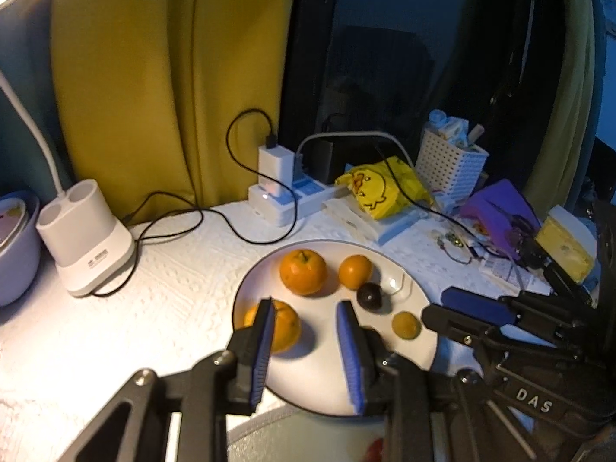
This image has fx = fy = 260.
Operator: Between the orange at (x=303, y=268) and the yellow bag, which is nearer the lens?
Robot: the orange
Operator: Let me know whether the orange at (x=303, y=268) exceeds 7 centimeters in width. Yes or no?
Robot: no
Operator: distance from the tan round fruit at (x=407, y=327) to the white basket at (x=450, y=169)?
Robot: about 29.6 centimeters
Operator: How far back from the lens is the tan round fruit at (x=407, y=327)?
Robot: about 21.3 centimeters
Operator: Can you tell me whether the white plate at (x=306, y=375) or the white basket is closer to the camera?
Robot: the white plate
